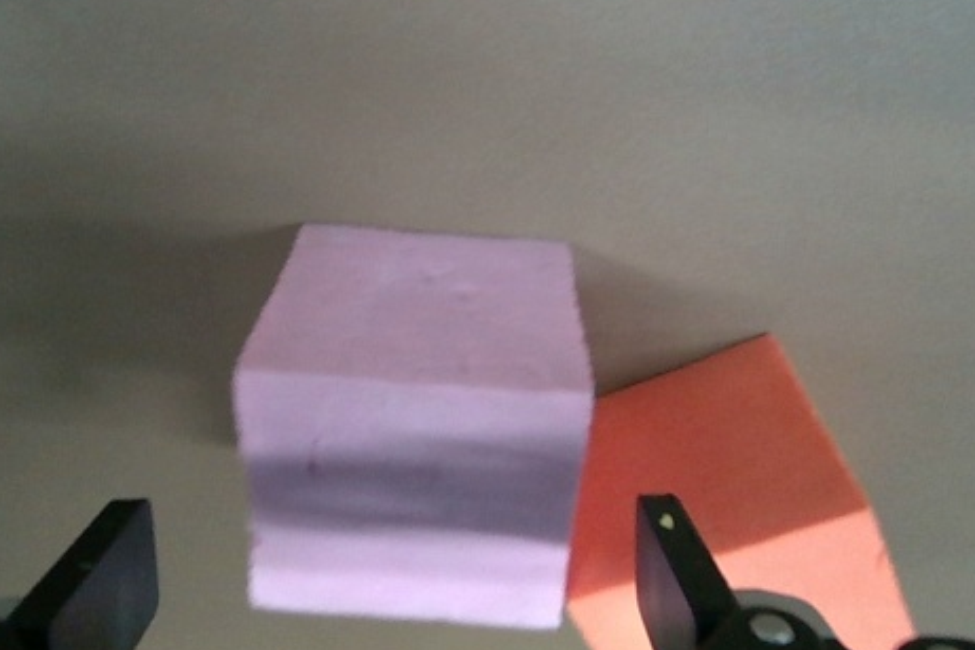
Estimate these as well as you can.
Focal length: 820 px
Q: which way does the pink block at pixel x=415, y=373 need to move to get to the orange block at pixel x=726, y=437? left or right?
[A] left [B] right
A: B
Q: Is the pink block at pixel x=415, y=373 more than 5in in width?
[A] No [B] Yes
A: A
